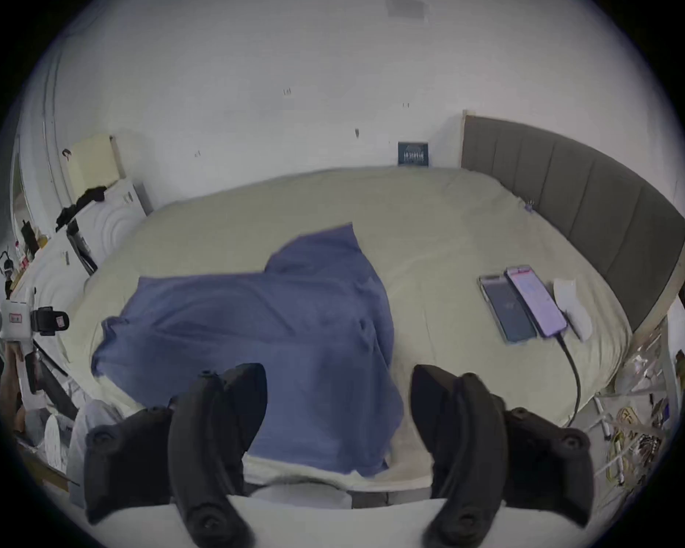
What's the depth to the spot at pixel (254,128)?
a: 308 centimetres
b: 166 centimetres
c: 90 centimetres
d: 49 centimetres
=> c
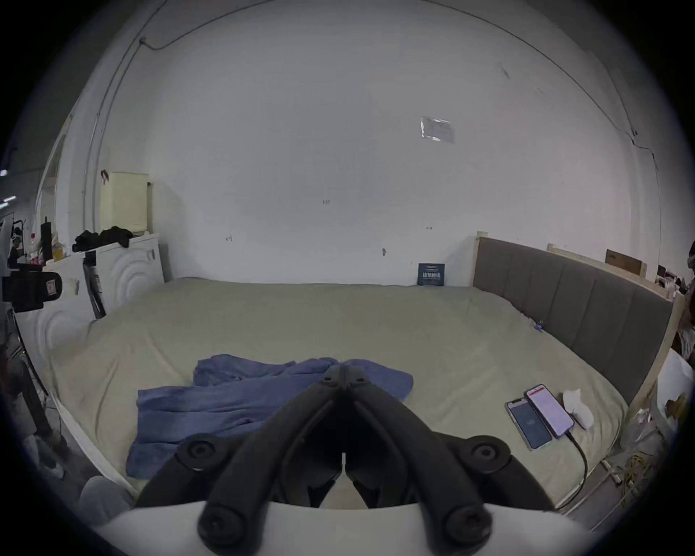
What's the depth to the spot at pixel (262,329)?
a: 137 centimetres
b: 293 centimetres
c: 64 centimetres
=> c
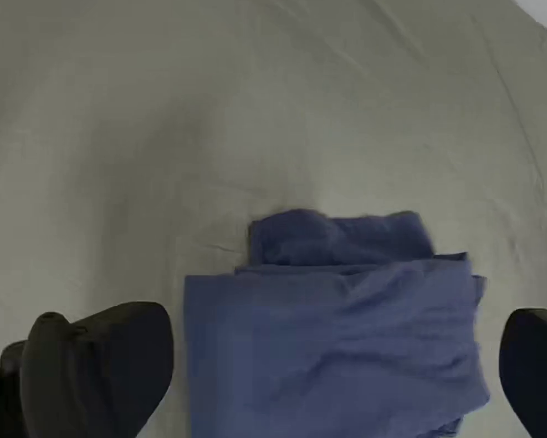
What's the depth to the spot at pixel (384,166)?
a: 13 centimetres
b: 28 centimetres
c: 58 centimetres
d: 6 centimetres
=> b
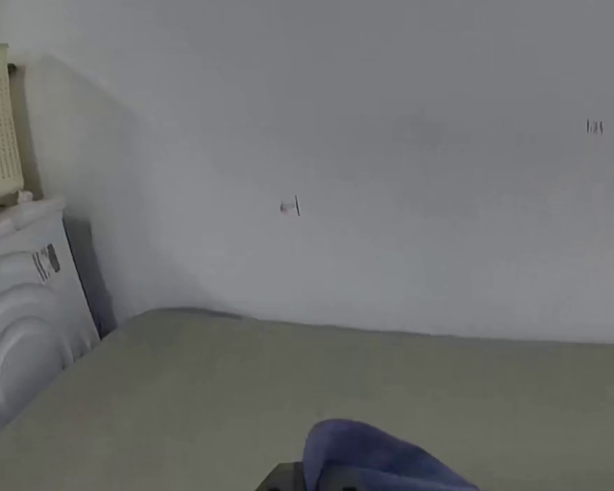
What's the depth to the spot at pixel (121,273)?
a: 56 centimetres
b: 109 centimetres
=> b
